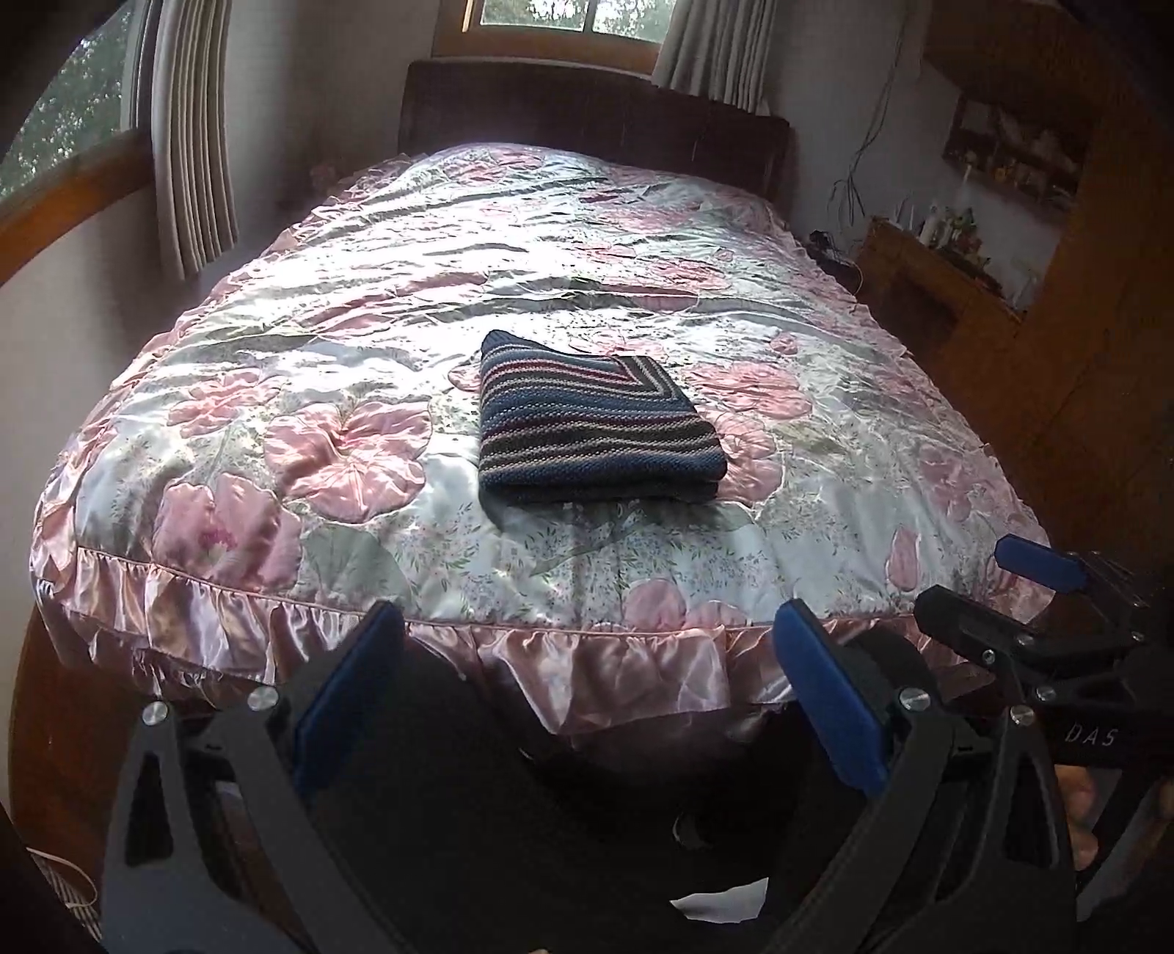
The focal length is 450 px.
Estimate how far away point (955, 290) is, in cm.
149.0
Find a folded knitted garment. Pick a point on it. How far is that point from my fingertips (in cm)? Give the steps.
Where the fingertips would meet: at (589, 601), depth ≈ 13.1 cm
Folded knitted garment: at (593, 423), depth ≈ 48.7 cm
Ahead = object depth - fingertip depth = 48.7 - 13.1 = 35.6 cm
Right of the fingertips ≈ 0.4 cm
Down from the fingertips ≈ -10.0 cm
Distance = √(ahead² + right² + down²) = √(35.6² + 0.4² + (-10.0)²) = 37.0 cm
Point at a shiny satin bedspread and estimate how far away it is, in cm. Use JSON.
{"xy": [366, 293], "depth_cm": 72.1}
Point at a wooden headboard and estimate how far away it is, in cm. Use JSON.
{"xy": [587, 109], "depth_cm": 150.9}
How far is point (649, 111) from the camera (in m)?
1.52
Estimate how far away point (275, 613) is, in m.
0.34
